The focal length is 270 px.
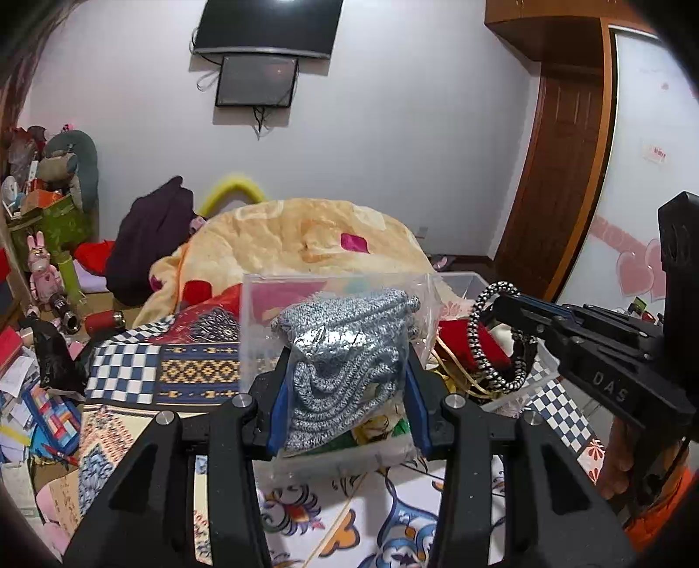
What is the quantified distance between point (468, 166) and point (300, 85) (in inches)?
51.44

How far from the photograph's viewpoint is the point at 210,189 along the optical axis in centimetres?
128.9

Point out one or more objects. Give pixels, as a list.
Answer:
- clear plastic storage bin (469, 279)

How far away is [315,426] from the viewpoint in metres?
0.097

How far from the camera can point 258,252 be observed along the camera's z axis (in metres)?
0.672

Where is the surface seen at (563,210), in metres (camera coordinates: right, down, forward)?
(1.594, -0.532, 1.481)

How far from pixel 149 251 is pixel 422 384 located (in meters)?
0.754

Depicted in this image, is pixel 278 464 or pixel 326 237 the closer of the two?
pixel 278 464

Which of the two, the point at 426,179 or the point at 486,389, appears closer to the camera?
the point at 486,389

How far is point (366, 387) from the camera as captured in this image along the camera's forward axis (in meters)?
0.105

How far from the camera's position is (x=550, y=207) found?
159.9 centimetres

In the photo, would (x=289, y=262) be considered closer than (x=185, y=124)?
Yes

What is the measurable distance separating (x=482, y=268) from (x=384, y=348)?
2447mm

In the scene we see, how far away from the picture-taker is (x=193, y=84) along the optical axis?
0.930 meters

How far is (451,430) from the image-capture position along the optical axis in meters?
0.066

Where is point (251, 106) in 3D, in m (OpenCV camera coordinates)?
(-0.500, -0.891, 1.083)

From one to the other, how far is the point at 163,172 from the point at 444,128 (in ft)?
5.800

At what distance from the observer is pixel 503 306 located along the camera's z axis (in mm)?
150
